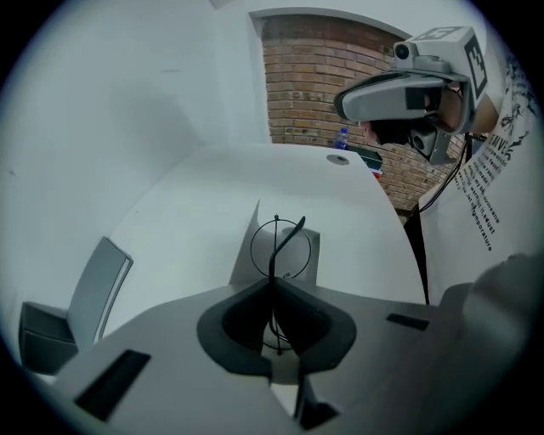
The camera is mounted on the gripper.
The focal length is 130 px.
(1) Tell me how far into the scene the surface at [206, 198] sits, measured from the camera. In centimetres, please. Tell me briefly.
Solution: From where the picture was taken, the surface at [206, 198] is about 25.5cm away.
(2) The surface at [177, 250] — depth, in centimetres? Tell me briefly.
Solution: Relative to the camera, the surface at [177, 250] sits at a depth of 17.9cm.
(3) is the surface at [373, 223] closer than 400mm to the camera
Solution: yes
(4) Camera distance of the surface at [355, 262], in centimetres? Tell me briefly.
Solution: The range from the camera to the surface at [355, 262] is 15.8cm.
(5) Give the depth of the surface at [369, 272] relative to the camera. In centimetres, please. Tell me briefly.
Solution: The estimated depth of the surface at [369, 272] from the camera is 14.6cm.
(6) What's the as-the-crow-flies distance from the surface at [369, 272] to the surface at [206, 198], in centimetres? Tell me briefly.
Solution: The vector from the surface at [369, 272] to the surface at [206, 198] has a length of 31.8cm.
